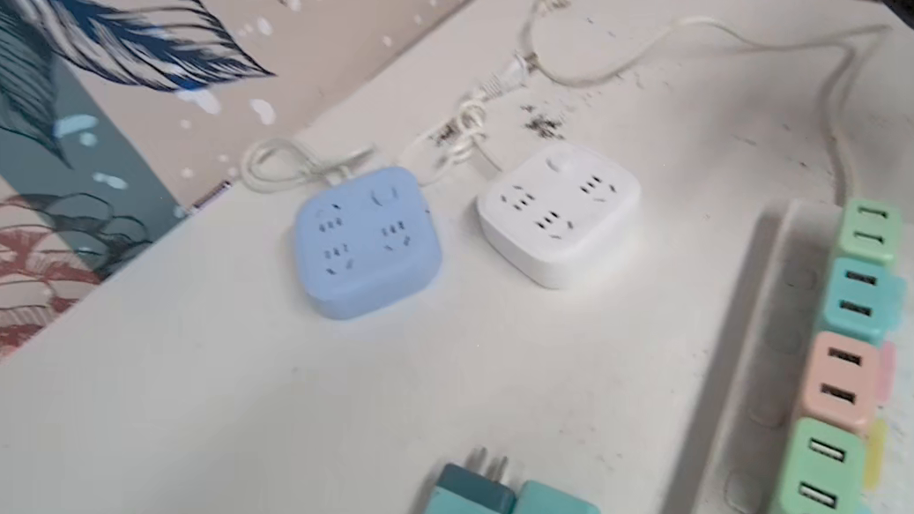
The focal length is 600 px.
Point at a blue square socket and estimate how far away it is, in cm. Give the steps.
Pixel: (367, 246)
Edges: (298, 269), (430, 218)
Span in the image = √((430 - 298)² + (269 - 218)²) = 142 px
Physical span ≈ 9.8 cm
Distance = focal length × physical span / span in the image = 600 × 9.8 / 142 = 41.4 cm
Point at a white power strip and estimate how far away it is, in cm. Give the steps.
Pixel: (555, 209)
Edges: (509, 260), (609, 161)
Span in the image = √((609 - 509)² + (260 - 161)²) = 141 px
Physical span ≈ 10.0 cm
Distance = focal length × physical span / span in the image = 600 × 10.0 / 141 = 42.6 cm
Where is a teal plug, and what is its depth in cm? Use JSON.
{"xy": [467, 510], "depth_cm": 29.1}
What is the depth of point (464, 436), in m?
0.346
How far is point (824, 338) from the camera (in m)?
0.262
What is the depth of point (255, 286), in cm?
46.3
